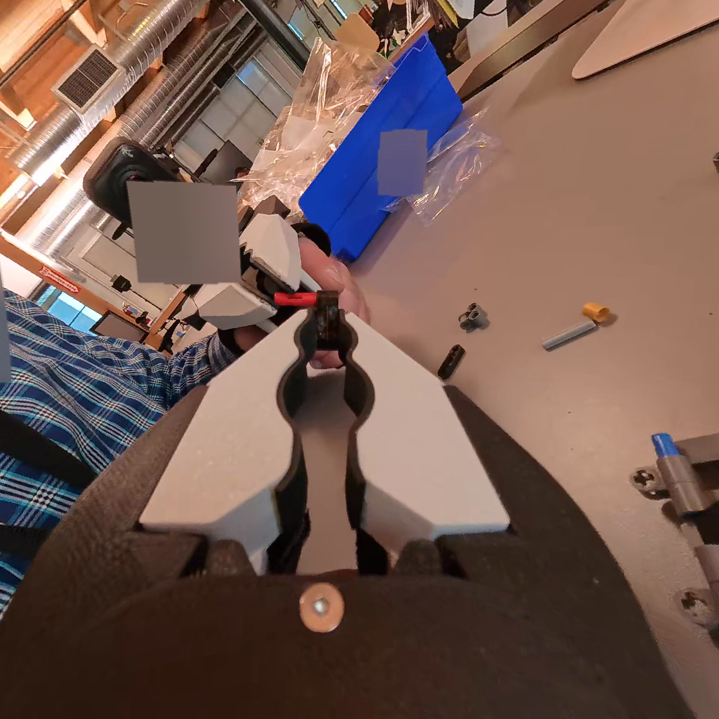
Question: How far off is the red pin @ x=291, y=299 from whoever took this picture (centimeters)?
Answer: about 13.9 cm

Question: From where this photo was taken, how far away is the spot at x=394, y=417 (centimeters)?
Answer: about 8.7 cm

Question: Please tell me the depth of the spot at x=461, y=243 as seen from the camera. (Unit: centimeters)
Answer: about 31.3 cm

Question: am i right that the spot at x=565, y=178 is further from camera than the spot at x=678, y=279
Answer: yes

